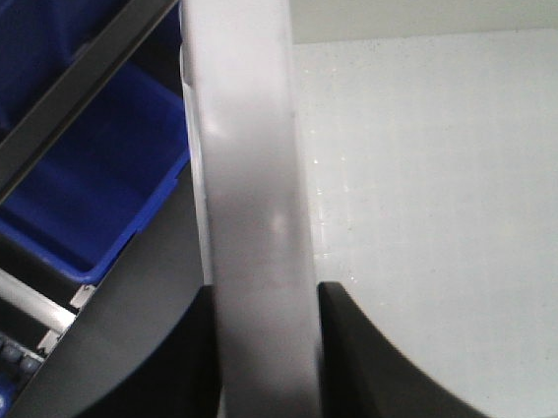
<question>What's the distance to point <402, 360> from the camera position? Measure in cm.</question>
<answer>8.6 cm.</answer>
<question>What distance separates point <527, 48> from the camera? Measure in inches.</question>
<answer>12.9 in.</answer>
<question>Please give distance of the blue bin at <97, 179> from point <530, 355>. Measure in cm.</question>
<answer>84.1 cm.</answer>
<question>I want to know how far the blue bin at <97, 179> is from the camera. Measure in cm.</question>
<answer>96.2 cm.</answer>
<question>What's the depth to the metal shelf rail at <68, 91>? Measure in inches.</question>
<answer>19.6 in.</answer>
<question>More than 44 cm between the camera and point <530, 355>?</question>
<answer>No.</answer>
